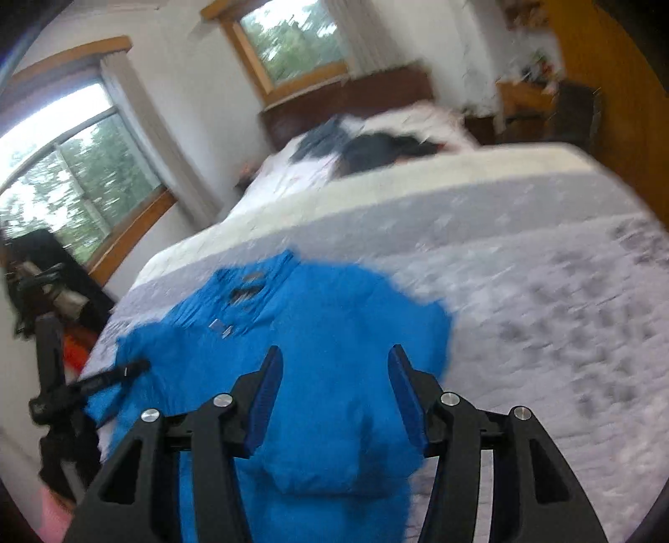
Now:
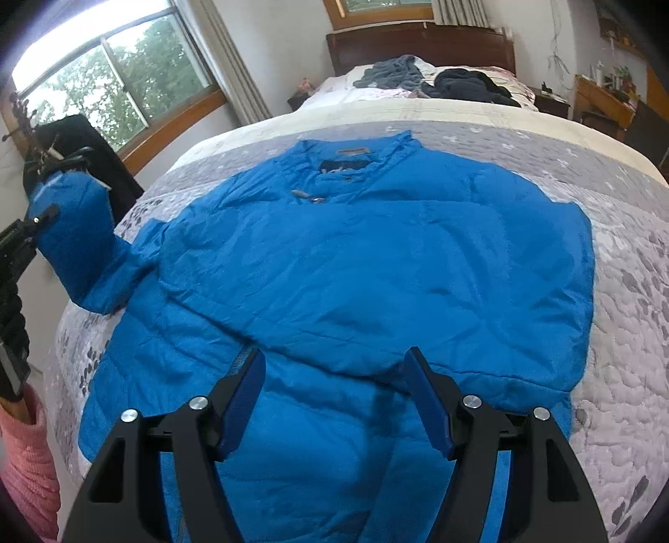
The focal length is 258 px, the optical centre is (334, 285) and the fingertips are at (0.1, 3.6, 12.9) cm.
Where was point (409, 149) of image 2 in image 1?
[286, 271]
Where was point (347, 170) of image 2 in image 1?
[247, 298]
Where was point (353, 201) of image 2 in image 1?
[247, 332]
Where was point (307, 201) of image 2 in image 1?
[220, 334]
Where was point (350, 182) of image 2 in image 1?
[246, 312]
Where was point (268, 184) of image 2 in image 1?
[196, 317]
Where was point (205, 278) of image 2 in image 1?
[165, 402]
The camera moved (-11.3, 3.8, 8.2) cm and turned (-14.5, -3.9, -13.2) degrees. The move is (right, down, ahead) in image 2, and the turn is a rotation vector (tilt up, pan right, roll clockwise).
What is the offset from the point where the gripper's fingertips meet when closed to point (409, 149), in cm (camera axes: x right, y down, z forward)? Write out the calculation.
Match in image 1: (286, 271)
Lens distortion: too large to triangulate
Depth by eye ≈ 26.0 cm
Right of the camera ≈ 8.7 cm
Down from the camera ≈ -15.8 cm
Offset = (right, down, depth) - fingertips = (8.7, -15.8, 26.0) - (0.1, 3.6, 12.9) = (8.6, -19.4, 13.1) cm
Is that point where the fingertips would close? no
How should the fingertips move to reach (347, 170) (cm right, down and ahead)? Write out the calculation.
Match in image 1: (247, 298)
Lens distortion: too large to triangulate
Depth by eye ≈ 28.4 cm
Right of the camera ≈ 1.6 cm
Down from the camera ≈ -13.6 cm
Offset = (right, down, depth) - fingertips = (1.6, -13.6, 28.4) - (0.1, 3.6, 12.9) = (1.5, -17.2, 15.5) cm
Is that point where the fingertips would close? no
